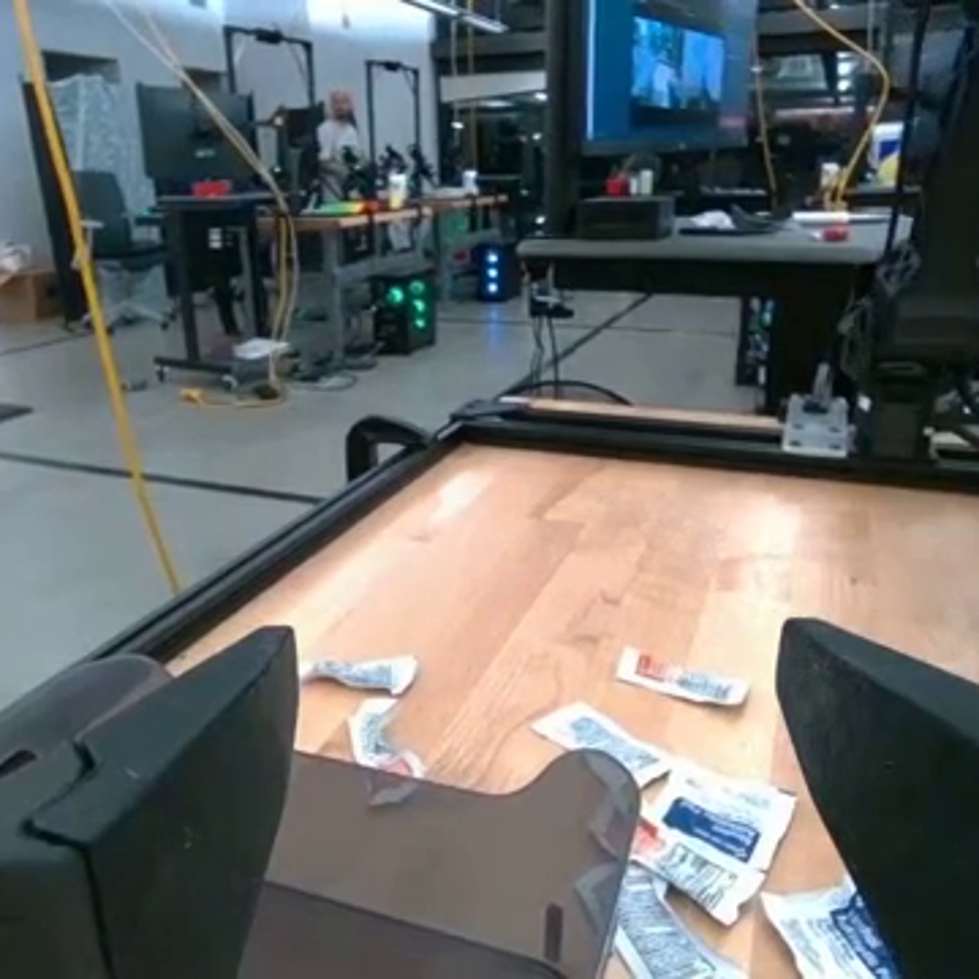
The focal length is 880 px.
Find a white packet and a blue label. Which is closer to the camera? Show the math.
White packet: at (580, 730), depth ≈ 39.6 cm
Blue label: at (711, 828), depth ≈ 33.4 cm
Compare the depths: 33.4 < 39.6
Closer to the camera: blue label
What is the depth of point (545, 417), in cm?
83.3
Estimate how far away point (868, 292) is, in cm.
68.4
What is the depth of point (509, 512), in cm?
65.0
